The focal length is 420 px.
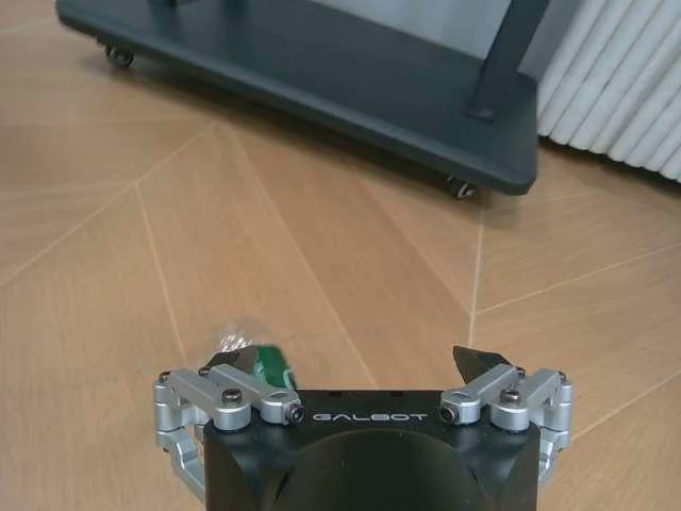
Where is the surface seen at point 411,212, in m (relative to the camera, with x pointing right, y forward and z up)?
(0.100, 0.543, 0.061)

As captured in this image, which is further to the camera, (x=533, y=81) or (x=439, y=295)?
(x=533, y=81)

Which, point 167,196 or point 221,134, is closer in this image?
point 167,196

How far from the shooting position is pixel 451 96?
624 mm

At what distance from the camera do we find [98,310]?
0.350m

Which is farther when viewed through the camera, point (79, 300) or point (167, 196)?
point (167, 196)

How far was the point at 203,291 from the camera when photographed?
0.387 m

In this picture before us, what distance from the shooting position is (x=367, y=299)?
1.385ft

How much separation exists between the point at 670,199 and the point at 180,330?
84.2cm

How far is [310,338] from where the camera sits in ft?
1.232

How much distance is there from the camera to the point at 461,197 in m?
0.579

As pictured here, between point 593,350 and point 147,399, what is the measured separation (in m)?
0.434

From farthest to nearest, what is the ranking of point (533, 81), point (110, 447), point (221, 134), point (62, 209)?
point (533, 81) → point (221, 134) → point (62, 209) → point (110, 447)

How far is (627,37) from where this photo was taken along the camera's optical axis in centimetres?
62.2

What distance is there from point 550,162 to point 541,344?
1.443 ft

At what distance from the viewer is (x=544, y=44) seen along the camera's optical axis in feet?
2.519

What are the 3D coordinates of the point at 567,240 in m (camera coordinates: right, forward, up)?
(0.326, 0.576, 0.026)

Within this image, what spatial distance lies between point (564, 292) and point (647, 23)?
1.454 ft

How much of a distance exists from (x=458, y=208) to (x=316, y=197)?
0.199 m

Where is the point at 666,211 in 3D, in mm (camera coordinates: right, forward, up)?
(565, 697, 81)

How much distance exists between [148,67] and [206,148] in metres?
0.250

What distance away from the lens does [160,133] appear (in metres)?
0.552

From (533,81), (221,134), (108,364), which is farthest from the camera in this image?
(533,81)
